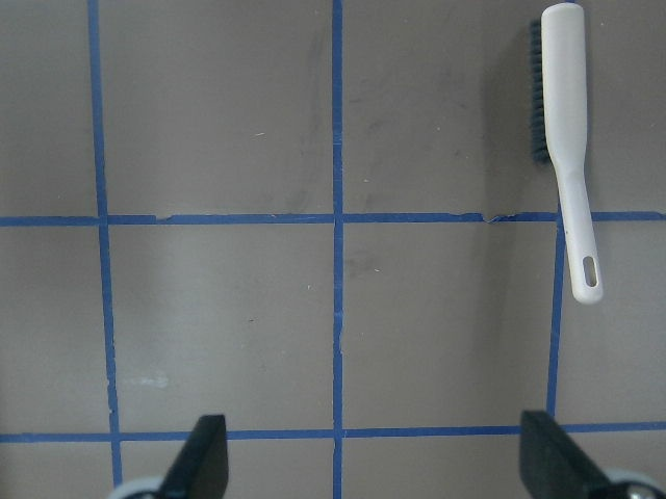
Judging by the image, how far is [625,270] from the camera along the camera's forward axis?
1.706 ft

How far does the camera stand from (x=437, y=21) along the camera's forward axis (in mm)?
484

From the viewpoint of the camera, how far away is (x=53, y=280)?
1.662ft

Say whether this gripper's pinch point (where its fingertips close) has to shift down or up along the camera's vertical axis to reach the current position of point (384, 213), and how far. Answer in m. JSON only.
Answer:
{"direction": "up", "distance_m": 0.097}

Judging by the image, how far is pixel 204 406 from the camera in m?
0.53

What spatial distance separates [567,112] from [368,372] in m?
0.33

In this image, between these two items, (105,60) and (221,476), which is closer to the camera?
(221,476)

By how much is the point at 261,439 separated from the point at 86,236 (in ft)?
0.94

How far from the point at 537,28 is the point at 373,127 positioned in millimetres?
192

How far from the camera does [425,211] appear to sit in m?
0.51

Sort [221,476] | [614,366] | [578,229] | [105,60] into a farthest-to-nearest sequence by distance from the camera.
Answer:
[614,366], [105,60], [578,229], [221,476]

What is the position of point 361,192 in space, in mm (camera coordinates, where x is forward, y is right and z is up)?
(503, 28, 61)

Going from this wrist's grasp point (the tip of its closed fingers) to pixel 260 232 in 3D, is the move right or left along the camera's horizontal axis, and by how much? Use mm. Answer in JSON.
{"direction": "left", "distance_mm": 89}

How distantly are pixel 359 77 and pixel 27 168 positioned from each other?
35.1 centimetres

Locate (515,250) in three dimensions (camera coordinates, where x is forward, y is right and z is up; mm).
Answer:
(515, 193, 1)

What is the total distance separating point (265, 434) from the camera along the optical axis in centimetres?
53.3

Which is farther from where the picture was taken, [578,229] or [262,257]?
[262,257]

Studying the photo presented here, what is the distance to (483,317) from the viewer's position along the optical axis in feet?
1.72

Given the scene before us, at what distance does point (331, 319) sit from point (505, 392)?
0.688 feet

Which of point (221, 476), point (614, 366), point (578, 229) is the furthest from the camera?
point (614, 366)

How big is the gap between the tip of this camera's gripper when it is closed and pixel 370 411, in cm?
39.2

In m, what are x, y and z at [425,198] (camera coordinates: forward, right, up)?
(0.506, 0.095, 0.056)

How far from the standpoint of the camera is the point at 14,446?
1.732ft

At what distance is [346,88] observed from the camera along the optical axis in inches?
19.29

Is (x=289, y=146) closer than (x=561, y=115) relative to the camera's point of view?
No

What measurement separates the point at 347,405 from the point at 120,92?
15.95 inches

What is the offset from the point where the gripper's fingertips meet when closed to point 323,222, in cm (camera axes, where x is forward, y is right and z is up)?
(34.6, -2.4, 8.7)
